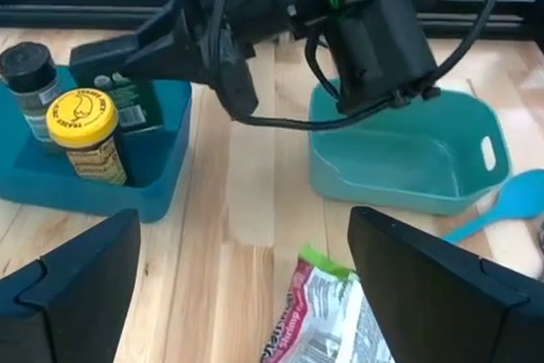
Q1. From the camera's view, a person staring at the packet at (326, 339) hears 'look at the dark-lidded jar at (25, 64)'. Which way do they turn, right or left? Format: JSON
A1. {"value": "left"}

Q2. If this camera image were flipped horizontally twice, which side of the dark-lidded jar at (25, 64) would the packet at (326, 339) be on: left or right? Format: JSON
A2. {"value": "right"}

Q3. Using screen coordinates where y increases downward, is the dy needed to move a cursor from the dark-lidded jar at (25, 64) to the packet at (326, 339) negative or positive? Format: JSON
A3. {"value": "positive"}

